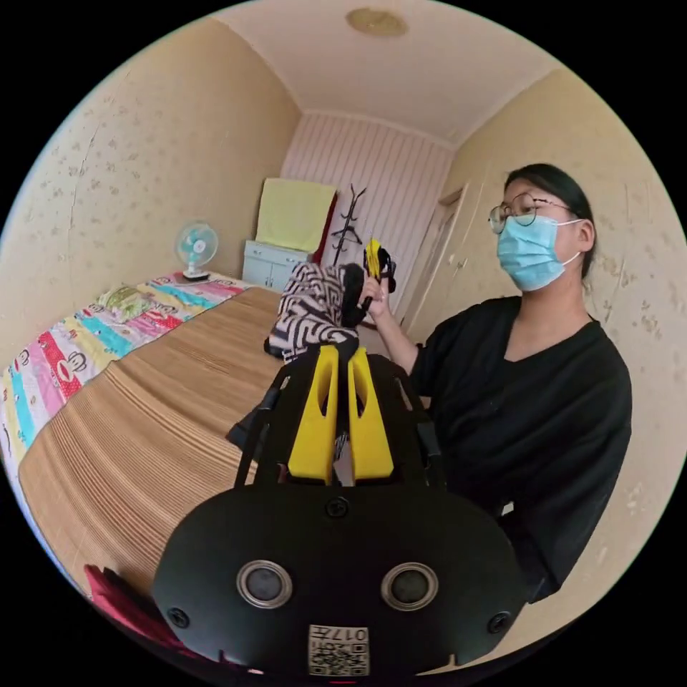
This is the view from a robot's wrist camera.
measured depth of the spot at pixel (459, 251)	60.0 in
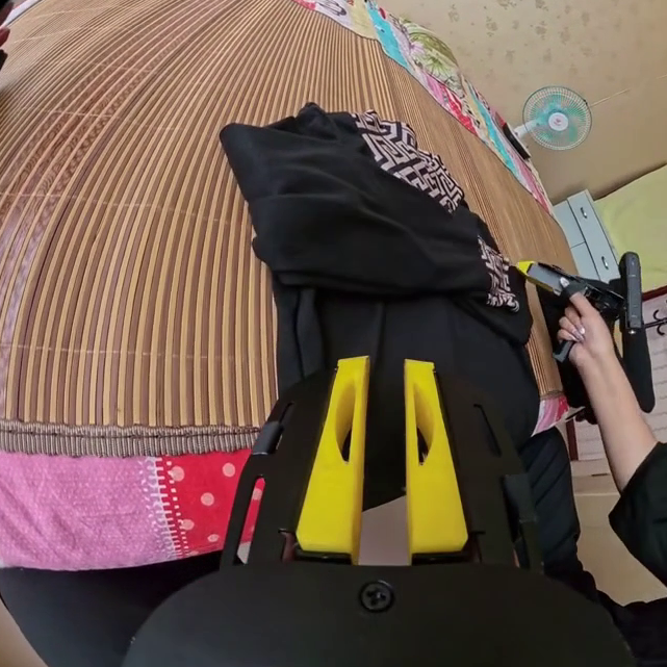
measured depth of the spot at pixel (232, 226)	8.5 in
